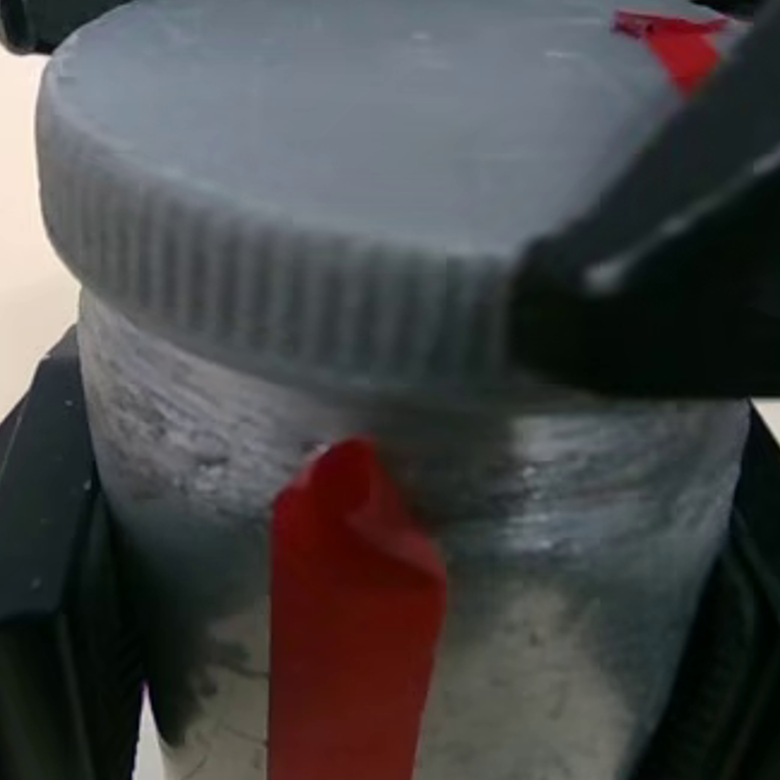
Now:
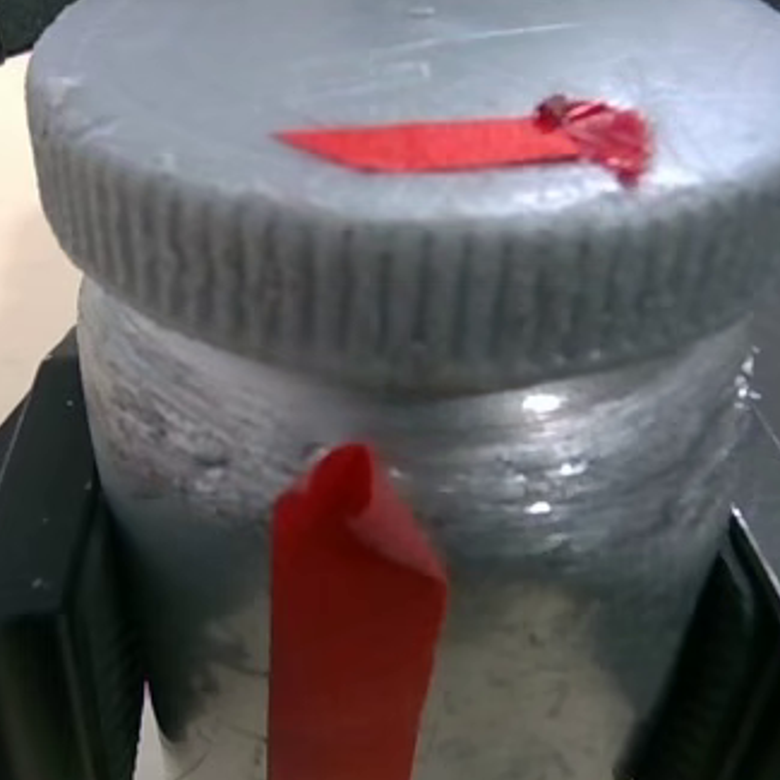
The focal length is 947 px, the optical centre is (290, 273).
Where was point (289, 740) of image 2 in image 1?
on the gripper
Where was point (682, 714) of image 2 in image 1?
on the gripper
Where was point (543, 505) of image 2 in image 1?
moved
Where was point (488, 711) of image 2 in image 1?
on the gripper
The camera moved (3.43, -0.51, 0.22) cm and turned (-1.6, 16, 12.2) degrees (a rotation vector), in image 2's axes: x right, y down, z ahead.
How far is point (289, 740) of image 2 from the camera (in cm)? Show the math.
In image 1: it moves with the camera, so can't triangulate
Depth by eye ≈ 6.2 cm
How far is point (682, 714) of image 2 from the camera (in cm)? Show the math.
In image 1: it moves with the camera, so can't triangulate
Depth by eye ≈ 6.6 cm
